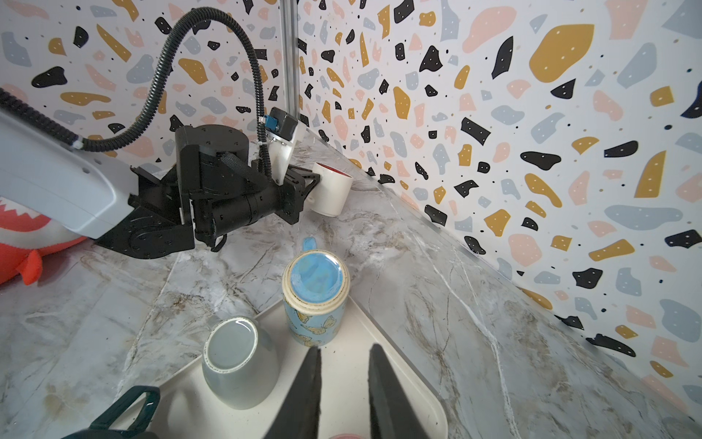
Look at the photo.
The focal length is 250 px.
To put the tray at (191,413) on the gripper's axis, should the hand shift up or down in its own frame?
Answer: down
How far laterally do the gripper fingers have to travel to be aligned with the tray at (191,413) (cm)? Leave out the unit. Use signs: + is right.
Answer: -18.6
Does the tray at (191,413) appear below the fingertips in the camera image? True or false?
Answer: True.
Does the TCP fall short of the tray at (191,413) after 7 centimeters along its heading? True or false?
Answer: True.
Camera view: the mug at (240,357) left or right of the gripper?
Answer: left
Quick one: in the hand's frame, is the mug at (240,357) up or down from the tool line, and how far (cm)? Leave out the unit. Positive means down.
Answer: 14.1
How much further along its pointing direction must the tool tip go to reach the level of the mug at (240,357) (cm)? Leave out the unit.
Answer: 10.1
